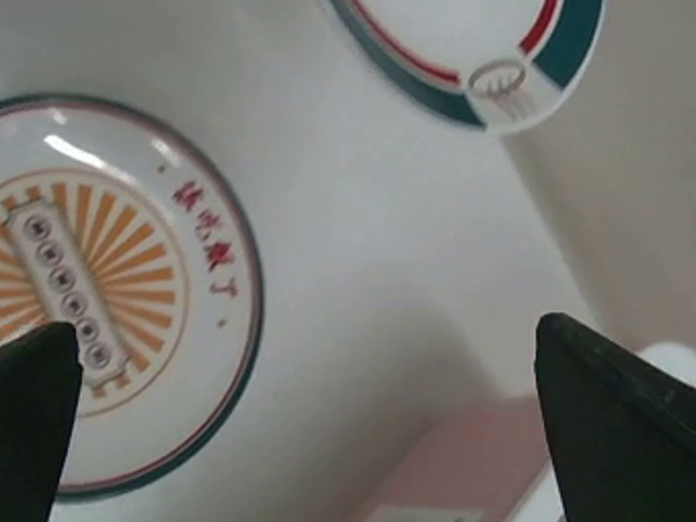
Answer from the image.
how far do the fingers have to go forward to get to the sunburst plate located at [60, 290]
I need it in m. Reply in plain English.
=> The approach depth from the fingertips to the sunburst plate located at [60, 290] is about 0.130 m.
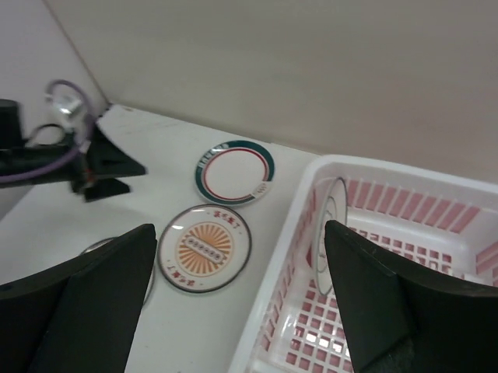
how far do the fingers have to go forward to get to the rack located at [436, 183]
I need it in m. Reply in plain English.
=> The approach depth from the fingertips to the rack located at [436, 183] is about 0.216 m.
